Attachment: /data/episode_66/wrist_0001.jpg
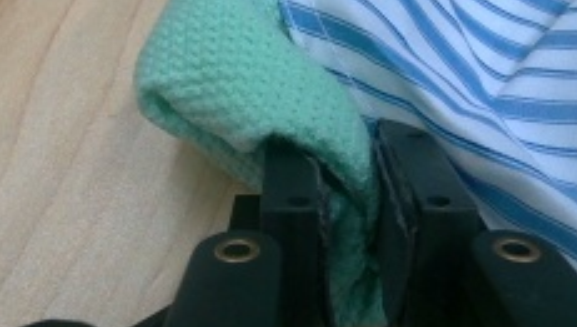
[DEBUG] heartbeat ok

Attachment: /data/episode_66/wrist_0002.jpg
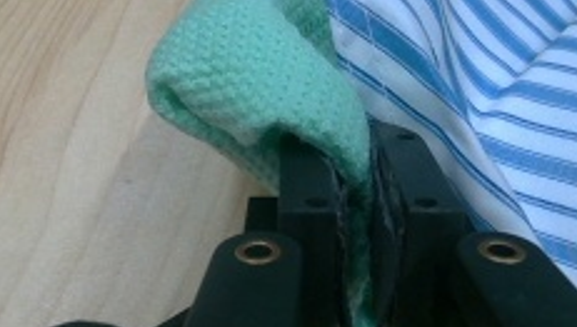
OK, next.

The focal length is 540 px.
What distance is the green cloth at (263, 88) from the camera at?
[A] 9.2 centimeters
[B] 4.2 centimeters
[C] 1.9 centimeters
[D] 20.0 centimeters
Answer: [A]
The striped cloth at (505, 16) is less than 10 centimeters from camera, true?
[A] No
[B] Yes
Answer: [A]
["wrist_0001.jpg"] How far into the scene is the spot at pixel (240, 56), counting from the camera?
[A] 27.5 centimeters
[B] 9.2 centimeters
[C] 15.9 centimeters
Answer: [B]
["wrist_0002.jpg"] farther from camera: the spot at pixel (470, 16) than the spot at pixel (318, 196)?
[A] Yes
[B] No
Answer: [A]
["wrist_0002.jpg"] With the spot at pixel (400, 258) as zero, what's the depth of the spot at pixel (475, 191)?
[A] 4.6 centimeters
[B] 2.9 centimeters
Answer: [B]
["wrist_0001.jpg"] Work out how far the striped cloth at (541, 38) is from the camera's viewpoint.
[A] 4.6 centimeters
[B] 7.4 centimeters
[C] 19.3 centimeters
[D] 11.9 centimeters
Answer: [D]
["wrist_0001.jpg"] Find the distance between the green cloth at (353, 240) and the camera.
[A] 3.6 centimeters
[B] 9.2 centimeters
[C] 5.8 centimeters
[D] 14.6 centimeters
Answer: [B]
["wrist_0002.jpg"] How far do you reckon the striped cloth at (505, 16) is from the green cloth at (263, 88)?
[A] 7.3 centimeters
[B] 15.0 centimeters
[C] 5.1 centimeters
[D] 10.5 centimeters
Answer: [A]
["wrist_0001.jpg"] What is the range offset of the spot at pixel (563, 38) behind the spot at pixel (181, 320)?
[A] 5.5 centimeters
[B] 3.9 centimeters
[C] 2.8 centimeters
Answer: [A]
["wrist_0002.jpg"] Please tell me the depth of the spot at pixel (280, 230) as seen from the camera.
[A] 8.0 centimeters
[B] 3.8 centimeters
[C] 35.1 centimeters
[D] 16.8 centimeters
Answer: [A]
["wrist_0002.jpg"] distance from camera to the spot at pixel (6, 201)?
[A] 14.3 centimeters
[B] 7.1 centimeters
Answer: [A]
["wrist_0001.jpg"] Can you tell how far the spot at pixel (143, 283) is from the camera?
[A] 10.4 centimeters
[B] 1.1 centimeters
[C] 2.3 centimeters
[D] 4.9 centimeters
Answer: [A]
